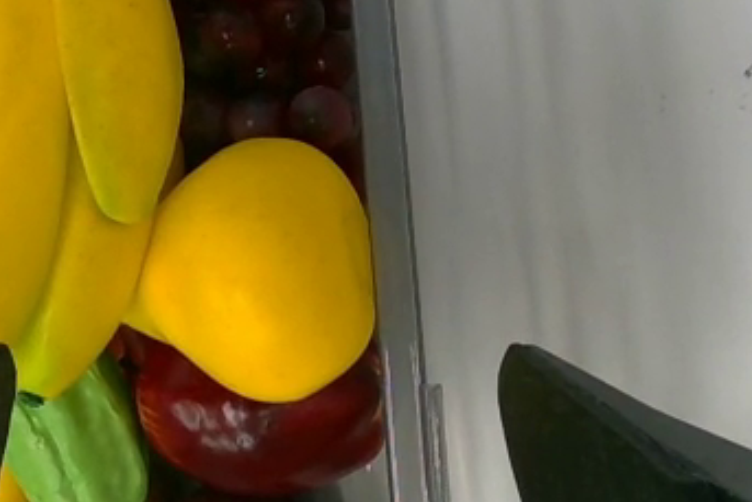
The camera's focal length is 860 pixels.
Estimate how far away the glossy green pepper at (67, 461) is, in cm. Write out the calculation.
True size ≈ 4.3 cm
Edges: (20, 484), (137, 428)
Size in pixels = √((137 - 20)² + (484 - 428)²) = 130 px
Depth = focal length · true size / size in pixels = 860 · 4.3 / 130 = 28.4 cm
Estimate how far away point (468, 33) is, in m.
0.319
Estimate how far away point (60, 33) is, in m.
0.209
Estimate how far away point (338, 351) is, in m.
0.232
